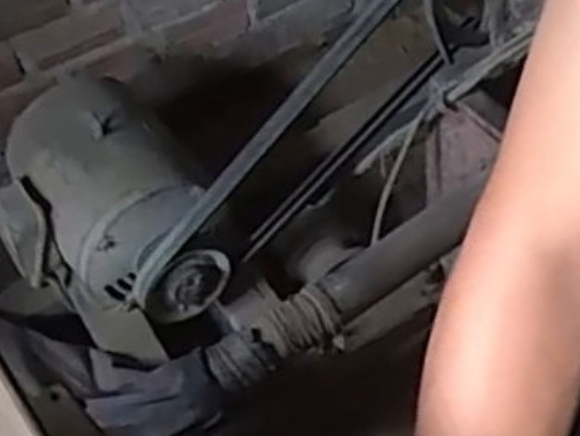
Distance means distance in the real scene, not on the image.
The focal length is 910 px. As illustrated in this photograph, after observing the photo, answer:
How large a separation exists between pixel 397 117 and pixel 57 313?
698 mm

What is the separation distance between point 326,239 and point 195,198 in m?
0.295

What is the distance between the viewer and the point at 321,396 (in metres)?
1.604

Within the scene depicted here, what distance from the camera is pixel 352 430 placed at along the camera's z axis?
5.144 ft

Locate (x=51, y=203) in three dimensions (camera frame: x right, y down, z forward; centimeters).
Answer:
(-37.7, -2.3, 145.8)

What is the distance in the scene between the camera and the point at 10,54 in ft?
5.640

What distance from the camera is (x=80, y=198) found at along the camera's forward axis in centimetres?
145.8

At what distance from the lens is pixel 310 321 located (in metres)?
1.173

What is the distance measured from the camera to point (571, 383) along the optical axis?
0.386 meters

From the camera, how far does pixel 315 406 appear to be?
5.241 feet

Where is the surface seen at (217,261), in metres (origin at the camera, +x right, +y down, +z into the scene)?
(-0.113, 0.069, 1.448)

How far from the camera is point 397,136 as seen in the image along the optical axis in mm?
1439

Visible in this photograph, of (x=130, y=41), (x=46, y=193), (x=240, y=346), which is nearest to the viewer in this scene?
(x=240, y=346)

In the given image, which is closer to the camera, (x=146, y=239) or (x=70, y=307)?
(x=146, y=239)

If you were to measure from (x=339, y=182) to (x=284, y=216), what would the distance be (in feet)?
0.387

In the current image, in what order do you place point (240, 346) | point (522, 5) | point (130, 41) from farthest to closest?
point (130, 41)
point (522, 5)
point (240, 346)

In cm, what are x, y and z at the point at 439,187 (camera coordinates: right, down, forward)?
(23.9, -4.9, 144.8)

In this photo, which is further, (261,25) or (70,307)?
(261,25)

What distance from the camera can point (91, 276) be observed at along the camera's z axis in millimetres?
1437

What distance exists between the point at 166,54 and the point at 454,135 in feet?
2.574

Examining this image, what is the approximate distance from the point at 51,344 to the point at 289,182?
555mm

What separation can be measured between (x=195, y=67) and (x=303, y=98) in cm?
66.8

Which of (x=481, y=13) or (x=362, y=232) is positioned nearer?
(x=481, y=13)
